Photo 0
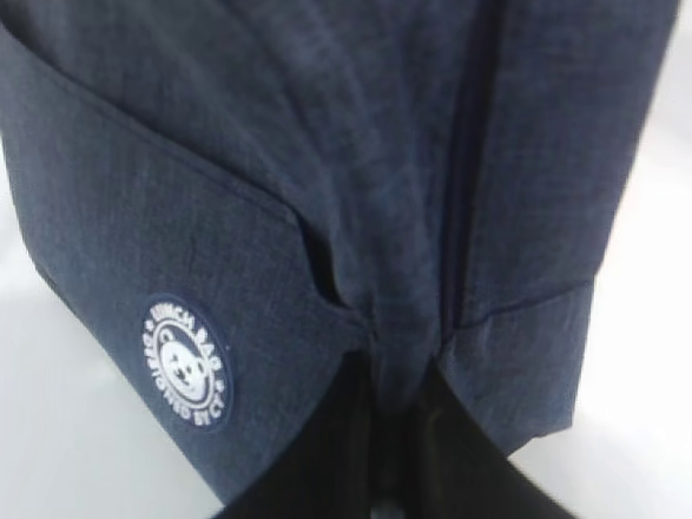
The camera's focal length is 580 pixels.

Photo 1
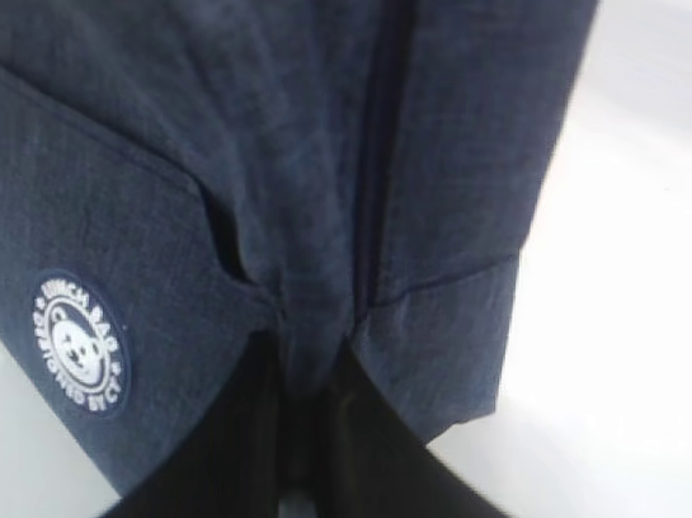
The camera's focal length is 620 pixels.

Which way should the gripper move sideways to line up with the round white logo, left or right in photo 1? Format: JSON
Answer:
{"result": "left"}
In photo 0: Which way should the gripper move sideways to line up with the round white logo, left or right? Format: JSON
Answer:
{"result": "left"}
